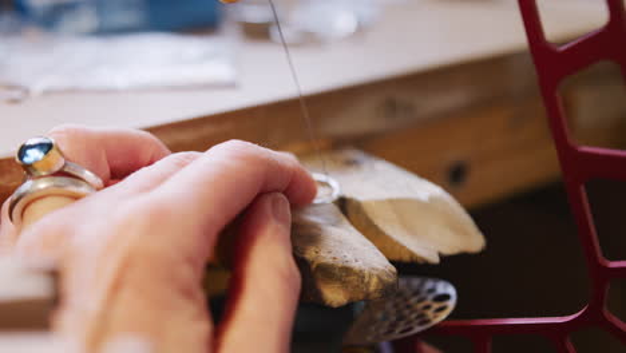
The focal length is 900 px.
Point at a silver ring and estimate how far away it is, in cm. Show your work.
Position in the image: (51, 162)
Opposite edges: (19, 149), (103, 185)
Size in pixels = sqrt((103 - 19)^2 + (185 - 149)^2) = 91 px
Actual size: about 2.4 cm
Distance from the camera = focal length * actual size / size in pixels = 900 * 2.4 / 91 = 23.7 cm
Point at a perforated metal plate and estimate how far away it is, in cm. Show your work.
Position in the image: (403, 312)
Opposite edges: (344, 338), (454, 288)
Size in pixels = sqrt((454 - 344)^2 + (338 - 288)^2) = 121 px
Actual size: about 4.2 cm
Distance from the camera = focal length * actual size / size in pixels = 900 * 4.2 / 121 = 31.2 cm
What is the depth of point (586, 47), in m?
0.247
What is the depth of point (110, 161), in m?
0.259
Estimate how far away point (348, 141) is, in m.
0.398
